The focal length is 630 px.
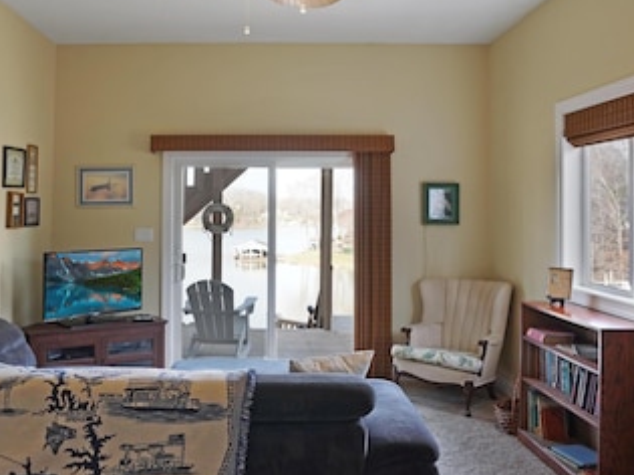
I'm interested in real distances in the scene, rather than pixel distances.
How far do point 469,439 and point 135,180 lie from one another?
3216 millimetres

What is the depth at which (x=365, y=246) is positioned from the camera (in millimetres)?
5344

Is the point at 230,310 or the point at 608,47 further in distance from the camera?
the point at 230,310

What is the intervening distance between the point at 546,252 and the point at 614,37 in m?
1.46

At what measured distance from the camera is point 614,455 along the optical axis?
10.7ft

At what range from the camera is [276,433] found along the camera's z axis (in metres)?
2.24

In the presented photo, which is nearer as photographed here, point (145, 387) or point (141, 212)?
point (145, 387)

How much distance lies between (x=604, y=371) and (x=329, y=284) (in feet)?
8.75

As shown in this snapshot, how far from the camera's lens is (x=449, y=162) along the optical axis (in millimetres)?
5519

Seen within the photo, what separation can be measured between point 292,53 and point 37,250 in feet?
8.74

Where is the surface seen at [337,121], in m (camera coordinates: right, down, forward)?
(0.14, -0.96, 5.39)

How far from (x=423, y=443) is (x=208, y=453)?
0.79 m

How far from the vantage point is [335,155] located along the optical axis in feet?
17.9

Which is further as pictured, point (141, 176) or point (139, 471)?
point (141, 176)

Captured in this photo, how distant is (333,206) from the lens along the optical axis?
5551 mm

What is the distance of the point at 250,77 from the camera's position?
17.3 feet

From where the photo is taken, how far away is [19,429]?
2070 mm

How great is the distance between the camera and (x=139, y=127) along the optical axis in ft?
17.0

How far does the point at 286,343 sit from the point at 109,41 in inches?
117

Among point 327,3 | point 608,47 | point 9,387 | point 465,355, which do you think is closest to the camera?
point 9,387

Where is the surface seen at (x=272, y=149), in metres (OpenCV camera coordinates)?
(-0.39, -0.72, 5.26)

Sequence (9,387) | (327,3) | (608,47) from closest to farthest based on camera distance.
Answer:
(9,387) → (327,3) → (608,47)

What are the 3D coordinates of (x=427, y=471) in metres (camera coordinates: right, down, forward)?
(0.38, 0.85, 2.35)
